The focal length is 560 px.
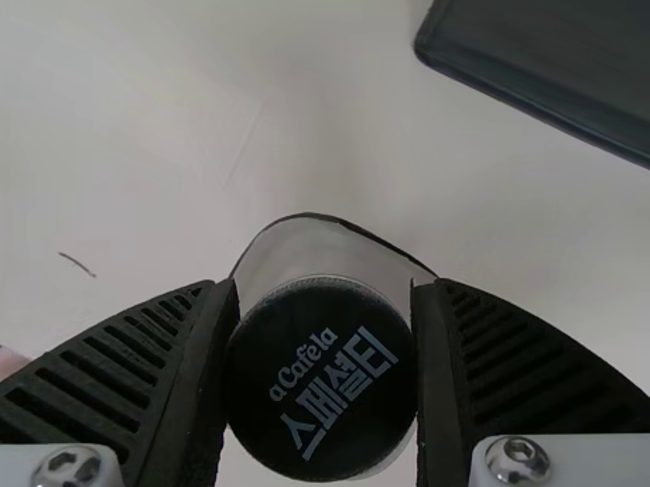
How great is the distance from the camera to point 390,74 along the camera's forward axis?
0.315 m

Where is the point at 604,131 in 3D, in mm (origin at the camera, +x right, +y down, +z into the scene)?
(154, -62, 297)

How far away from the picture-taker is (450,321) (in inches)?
3.88

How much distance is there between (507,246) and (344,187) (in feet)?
0.321

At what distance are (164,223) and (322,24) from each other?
0.142m

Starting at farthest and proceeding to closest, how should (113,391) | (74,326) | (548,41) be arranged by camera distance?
(74,326) > (548,41) > (113,391)

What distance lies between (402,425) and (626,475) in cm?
4.8

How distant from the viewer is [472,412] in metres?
0.076

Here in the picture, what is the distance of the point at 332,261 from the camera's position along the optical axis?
12.0cm

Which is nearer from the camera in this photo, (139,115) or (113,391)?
(113,391)

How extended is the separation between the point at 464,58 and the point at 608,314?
0.541ft

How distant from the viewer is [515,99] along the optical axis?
0.304m

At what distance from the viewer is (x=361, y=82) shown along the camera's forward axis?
1.032 feet

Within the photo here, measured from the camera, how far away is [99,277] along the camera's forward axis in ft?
0.998

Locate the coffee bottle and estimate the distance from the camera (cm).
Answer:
[324,379], 10.1 cm

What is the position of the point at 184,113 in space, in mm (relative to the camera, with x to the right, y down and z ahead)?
(-77, -71, 312)

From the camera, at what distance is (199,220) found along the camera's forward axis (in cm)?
30.7

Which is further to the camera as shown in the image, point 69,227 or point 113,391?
point 69,227
